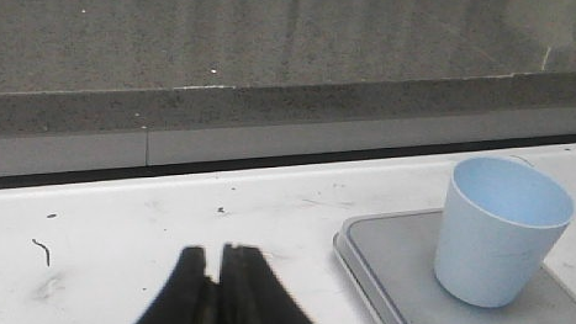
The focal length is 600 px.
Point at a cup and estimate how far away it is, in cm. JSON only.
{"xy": [490, 234], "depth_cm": 37.4}
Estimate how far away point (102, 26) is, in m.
0.636
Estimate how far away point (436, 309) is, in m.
0.413
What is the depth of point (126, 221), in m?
0.522
